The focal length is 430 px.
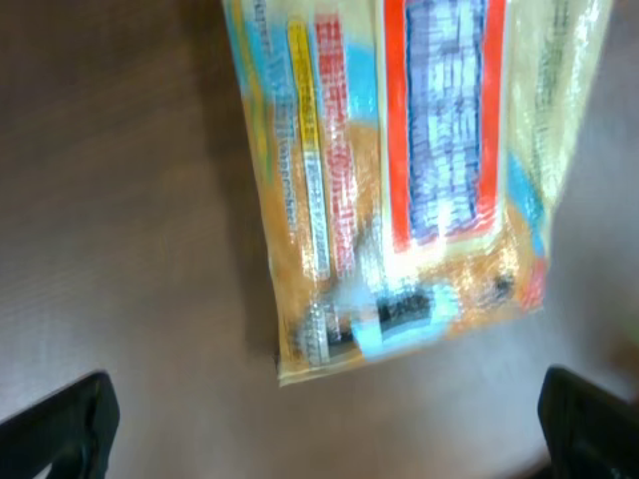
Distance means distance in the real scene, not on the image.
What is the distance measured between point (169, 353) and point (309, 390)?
0.074 metres

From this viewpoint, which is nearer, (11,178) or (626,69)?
(11,178)

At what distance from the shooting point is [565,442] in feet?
0.274

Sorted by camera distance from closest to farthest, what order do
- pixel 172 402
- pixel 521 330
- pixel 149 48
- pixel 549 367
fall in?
pixel 149 48
pixel 172 402
pixel 521 330
pixel 549 367

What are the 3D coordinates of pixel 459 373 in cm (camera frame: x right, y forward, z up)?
(8.2, 24.8, -7.8)

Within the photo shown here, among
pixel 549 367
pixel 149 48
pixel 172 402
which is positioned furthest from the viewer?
pixel 549 367

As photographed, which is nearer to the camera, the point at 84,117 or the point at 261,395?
the point at 84,117

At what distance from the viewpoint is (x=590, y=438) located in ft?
0.247

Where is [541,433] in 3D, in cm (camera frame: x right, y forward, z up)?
(16.0, 30.4, -14.0)

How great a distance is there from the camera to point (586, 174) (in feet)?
0.658

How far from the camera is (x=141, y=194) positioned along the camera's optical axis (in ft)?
0.509

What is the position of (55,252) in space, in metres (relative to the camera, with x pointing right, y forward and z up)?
(-0.095, 0.157, -0.005)

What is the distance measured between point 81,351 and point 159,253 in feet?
0.184

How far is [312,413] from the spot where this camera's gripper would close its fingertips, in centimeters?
14.9

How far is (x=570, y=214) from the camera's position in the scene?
210 mm

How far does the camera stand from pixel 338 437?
0.812 ft

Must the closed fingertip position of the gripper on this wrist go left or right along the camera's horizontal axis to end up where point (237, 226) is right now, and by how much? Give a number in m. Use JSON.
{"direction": "left", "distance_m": 0.033}

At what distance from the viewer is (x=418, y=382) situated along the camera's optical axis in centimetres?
24.2

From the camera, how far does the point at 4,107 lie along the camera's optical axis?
0.434ft

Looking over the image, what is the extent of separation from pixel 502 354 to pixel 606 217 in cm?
9.4

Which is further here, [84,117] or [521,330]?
[521,330]

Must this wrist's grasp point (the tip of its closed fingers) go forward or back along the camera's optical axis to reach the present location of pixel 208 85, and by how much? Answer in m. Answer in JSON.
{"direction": "forward", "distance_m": 0.048}

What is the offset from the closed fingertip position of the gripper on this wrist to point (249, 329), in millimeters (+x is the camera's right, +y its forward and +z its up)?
(-33, 100, -6)

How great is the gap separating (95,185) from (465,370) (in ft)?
0.694

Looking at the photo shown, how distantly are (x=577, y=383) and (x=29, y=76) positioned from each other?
164 millimetres

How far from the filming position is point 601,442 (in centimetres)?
7.3

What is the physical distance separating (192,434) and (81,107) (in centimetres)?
16.2
